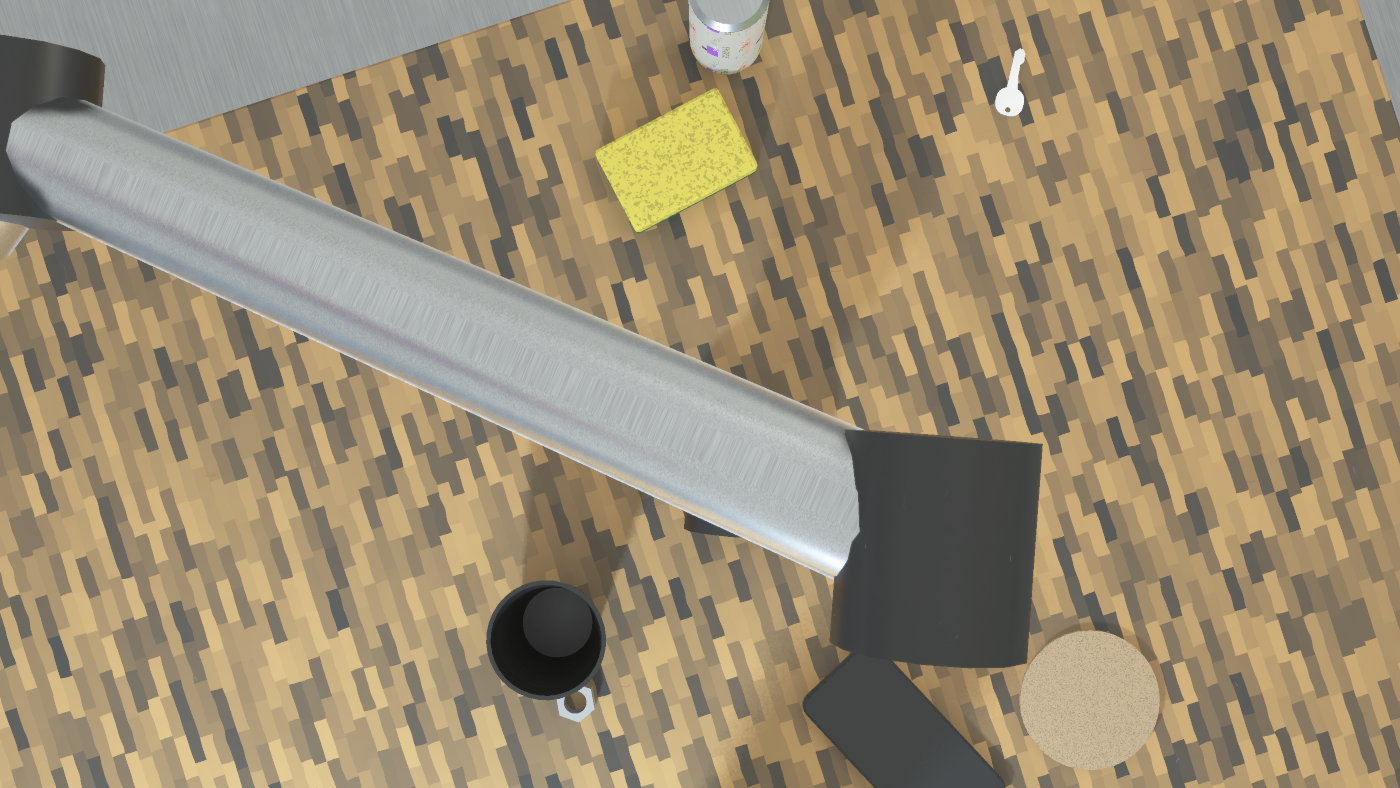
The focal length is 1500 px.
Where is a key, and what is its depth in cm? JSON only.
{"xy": [1011, 91], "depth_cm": 109.8}
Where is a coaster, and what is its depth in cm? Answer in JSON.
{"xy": [1089, 699], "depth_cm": 109.5}
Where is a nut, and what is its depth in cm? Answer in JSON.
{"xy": [580, 712], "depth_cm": 108.6}
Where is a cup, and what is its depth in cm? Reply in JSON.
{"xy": [546, 640], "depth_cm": 109.5}
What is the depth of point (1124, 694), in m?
1.095
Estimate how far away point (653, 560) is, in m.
1.100
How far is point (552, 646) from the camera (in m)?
1.095
